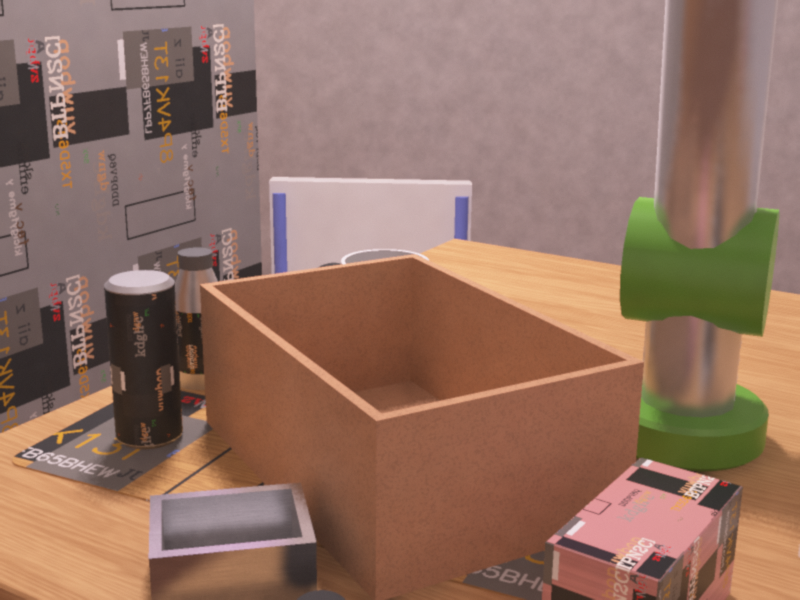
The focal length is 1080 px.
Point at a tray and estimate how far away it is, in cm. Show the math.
Pixel: (232, 563)
Opposite edges: (149, 541), (315, 541)
Size in the image = 315 − 149 = 166 px
Real size ≈ 9.8 cm
Distance = focal length × real size ÷ size in the image = 1080 × 9.8 ÷ 166 = 63.8 cm
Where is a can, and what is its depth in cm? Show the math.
Pixel: (144, 358)
Opposite edges: (138, 270), (150, 448)
Size in the image = √((150 − 138)² + (448 − 270)²) = 178 px
Real size ≈ 13.9 cm
Distance = focal length × real size ÷ size in the image = 1080 × 13.9 ÷ 178 = 84.3 cm
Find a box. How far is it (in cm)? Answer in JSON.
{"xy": [648, 539], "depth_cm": 58.6}
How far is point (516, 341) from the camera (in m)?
0.826
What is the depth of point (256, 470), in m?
0.810
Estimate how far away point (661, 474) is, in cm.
66.0
